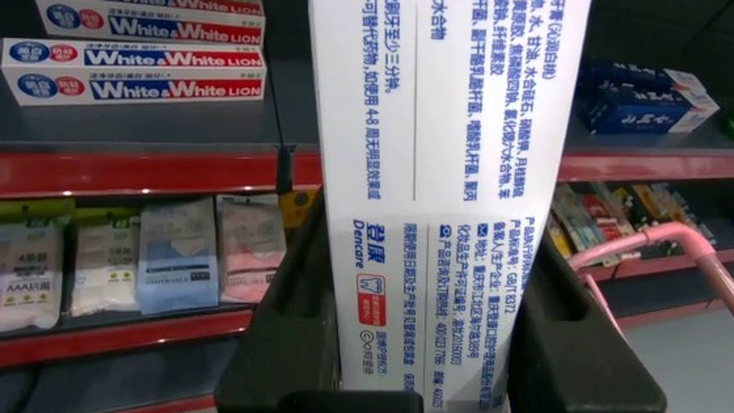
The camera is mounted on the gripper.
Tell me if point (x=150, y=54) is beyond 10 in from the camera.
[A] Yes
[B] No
A

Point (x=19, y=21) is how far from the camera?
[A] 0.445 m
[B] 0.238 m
A

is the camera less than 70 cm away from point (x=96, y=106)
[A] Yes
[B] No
A

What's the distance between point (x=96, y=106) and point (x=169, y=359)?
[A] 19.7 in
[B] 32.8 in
B

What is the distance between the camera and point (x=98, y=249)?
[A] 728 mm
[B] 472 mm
A

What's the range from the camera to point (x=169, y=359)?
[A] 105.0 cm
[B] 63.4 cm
A

